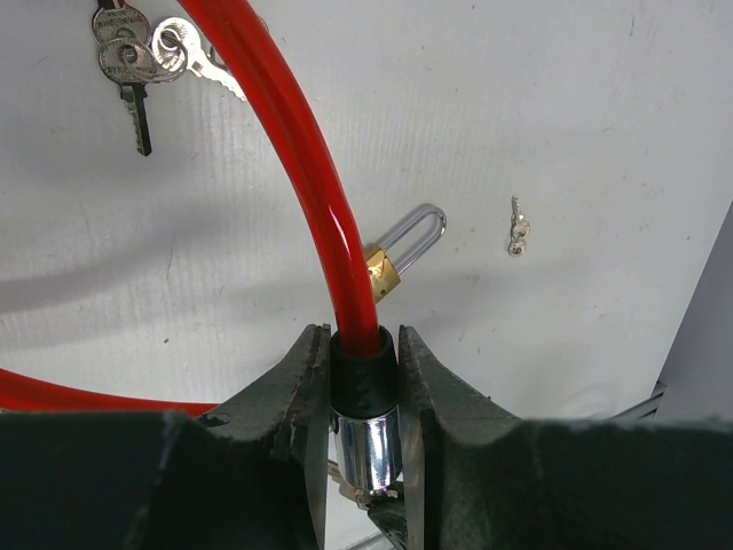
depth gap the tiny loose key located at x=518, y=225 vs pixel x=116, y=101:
0.152 m.
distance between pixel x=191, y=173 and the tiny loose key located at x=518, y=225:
0.227 m.
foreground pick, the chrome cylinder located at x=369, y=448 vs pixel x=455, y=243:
The chrome cylinder located at x=369, y=448.
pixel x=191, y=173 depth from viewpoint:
0.199 m.
